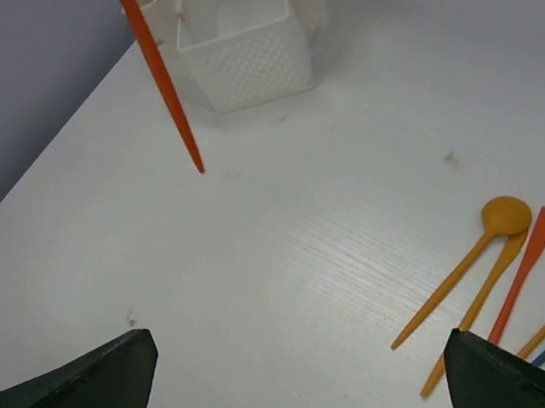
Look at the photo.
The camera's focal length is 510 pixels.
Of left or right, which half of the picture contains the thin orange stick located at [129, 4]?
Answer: left
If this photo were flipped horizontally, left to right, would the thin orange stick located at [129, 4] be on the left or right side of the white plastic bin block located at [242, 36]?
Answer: right
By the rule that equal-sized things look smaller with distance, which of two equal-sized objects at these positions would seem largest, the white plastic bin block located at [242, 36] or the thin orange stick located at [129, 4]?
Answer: the thin orange stick
